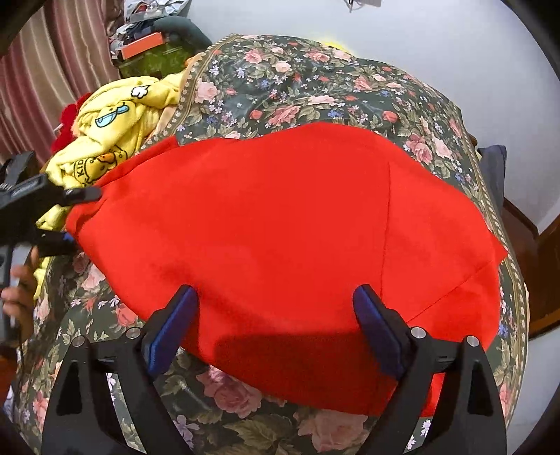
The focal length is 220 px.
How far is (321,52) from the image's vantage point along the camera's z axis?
0.403 m

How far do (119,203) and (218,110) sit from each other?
32.0 centimetres

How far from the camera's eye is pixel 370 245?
12.2cm

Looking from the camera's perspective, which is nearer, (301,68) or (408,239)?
(408,239)

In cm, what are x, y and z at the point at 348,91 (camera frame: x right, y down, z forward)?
(14.7, -27.4, 34.2)

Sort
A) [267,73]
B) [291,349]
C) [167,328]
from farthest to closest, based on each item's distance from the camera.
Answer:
[267,73]
[291,349]
[167,328]

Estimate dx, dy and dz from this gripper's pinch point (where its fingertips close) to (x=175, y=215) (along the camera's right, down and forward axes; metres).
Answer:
(-0.072, -0.048, 0.017)

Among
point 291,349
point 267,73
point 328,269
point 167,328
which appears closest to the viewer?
point 167,328

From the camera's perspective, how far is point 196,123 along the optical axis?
1.276 ft

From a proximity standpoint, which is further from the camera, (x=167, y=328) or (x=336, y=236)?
(x=336, y=236)

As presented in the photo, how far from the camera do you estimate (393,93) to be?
0.978ft

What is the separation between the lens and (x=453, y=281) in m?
0.104

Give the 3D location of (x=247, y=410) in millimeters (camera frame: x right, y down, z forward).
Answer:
(-14, 101, 90)

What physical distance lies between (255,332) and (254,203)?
8.3cm

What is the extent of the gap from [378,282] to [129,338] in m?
0.125

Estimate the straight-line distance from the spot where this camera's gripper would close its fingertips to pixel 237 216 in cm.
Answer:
5.4

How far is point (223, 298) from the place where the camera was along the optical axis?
0.110 m

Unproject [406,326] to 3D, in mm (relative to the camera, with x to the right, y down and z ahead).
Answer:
(55, 39, 71)

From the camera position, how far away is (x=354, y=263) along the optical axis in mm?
117

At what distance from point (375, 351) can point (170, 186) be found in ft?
0.602

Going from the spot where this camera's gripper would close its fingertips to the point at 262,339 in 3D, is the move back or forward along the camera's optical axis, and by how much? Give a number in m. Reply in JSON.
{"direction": "back", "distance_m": 0.031}

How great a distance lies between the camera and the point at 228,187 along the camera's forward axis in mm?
157

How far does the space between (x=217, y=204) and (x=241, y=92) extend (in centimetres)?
36.0

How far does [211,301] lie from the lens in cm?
11.0

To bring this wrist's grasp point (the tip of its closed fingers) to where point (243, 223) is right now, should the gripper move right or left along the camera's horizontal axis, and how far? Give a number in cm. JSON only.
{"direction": "left", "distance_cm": 2.0}

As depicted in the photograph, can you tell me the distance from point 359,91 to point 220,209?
0.371 meters
